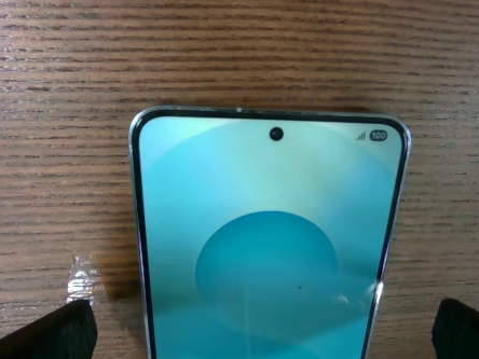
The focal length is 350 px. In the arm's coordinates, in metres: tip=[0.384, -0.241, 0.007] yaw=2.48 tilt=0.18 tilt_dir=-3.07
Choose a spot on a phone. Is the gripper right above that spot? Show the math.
Phone: pixel (268, 184)
Where the gripper would land: (260, 300)
Gap right in the image ≈ 0.001 m
Gap up in the image ≈ 0.036 m
Image right, in the arm's axes = (cos(yaw), sin(yaw)) = (cos(2.48), sin(2.48)) = (-0.789, 0.614)
Image up, in the arm's axes = (-sin(yaw), cos(yaw)) = (-0.614, -0.789)
Move = gap right × image right + gap up × image up = 0.001 × (-0.789, 0.614) + 0.036 × (-0.614, -0.789) = (-0.023, -0.028) m
Goal = tip + move = (0.384, -0.241) + (-0.023, -0.028) = (0.361, -0.269) m
Length of the move = √((-0.023)² + (-0.028)²) = 0.036 m
Lined up (within 0.02 m)? 0.036 ≥ 0.02, so no
